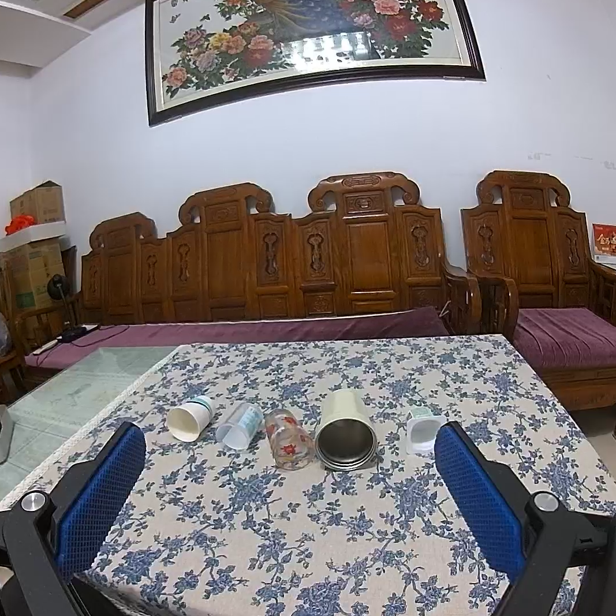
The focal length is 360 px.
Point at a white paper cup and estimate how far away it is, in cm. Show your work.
Location: (189, 418)
Edges: (184, 403), (199, 436)
Apparent span = √((199 − 184)² + (436 − 403)²) = 36 px
Actual span ≈ 6.4 cm
Depth = focal length × actual span ÷ apparent span = 360 × 6.4 ÷ 36 = 64.0 cm
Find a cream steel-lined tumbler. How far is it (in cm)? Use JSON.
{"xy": [346, 429], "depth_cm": 51.0}
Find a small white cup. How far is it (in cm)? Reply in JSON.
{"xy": [423, 429], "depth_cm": 49.9}
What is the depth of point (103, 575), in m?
0.317
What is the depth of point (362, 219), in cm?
155.8
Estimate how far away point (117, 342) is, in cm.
159.7
